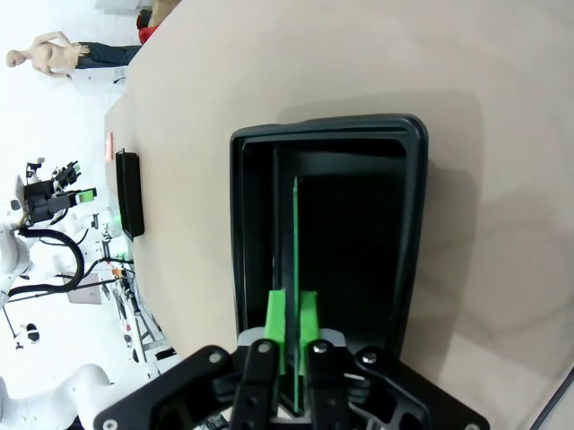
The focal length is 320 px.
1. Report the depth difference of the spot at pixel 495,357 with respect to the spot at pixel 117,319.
-2719 mm
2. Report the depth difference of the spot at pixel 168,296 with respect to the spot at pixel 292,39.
345 mm
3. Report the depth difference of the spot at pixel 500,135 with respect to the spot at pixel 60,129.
-2284 mm
